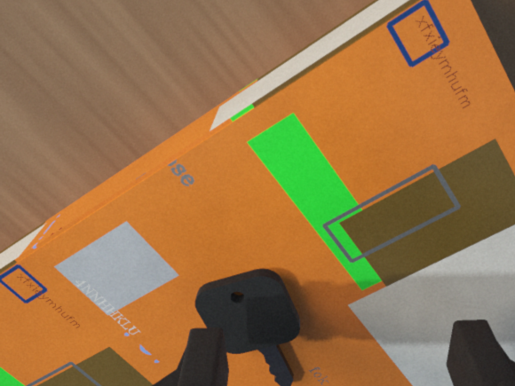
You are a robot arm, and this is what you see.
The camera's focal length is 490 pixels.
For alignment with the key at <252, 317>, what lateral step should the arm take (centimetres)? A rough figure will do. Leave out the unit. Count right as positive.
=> -2
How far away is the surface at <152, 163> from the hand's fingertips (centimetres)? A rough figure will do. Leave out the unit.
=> 7
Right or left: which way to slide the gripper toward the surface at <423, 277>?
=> right
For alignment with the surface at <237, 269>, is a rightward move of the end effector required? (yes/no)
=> No
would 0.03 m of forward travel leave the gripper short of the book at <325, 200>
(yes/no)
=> No
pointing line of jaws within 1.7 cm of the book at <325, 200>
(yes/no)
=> No
